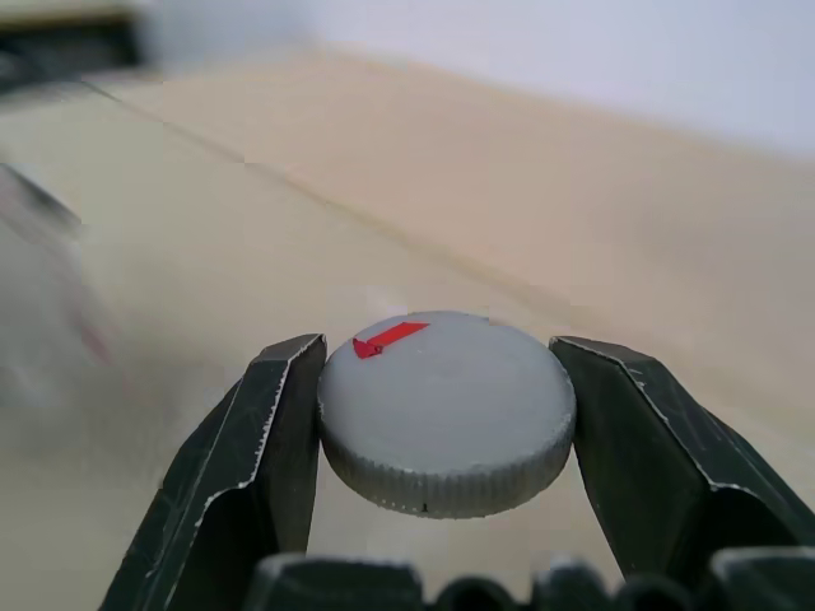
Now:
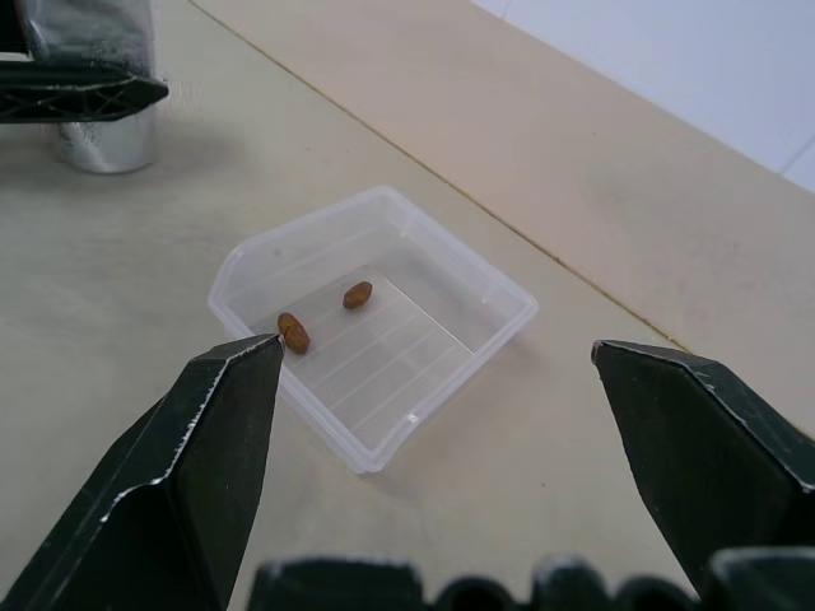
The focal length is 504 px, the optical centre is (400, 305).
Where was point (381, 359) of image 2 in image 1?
hidden
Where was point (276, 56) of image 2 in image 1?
[303, 181]
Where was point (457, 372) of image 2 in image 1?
hidden
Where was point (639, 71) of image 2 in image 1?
[687, 107]
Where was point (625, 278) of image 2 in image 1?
[699, 346]
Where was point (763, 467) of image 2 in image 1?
on the gripper
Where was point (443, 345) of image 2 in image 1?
hidden
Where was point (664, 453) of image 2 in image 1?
on the gripper
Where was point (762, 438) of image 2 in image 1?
on the gripper
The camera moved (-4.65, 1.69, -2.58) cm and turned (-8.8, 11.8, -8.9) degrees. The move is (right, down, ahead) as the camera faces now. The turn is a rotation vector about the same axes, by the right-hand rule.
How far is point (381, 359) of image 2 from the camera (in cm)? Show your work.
Same point in image 1: hidden, so can't triangulate
Estimated depth ≈ 24.1 cm
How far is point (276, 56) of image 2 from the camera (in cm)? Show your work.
Same point in image 1: (303, 181)
Lens distortion: small
Corrected for the turn = (303, 181) rotated by (8.8, -11.8, 8.9) degrees = (210, 60)
Shift in x = 210 − 276 = -66 px
Pixels from centre = 210 − 400 = -190 px
Depth = (focal length × move right − pixels from centre × move ahead) ÷ shift = (504 × (-4.65) − (-190) × (-2.58)) ÷ (-66) = (-2343.6 − 490.2) ÷ (-66) = -2833.8 ÷ (-66) = 42.9 cm
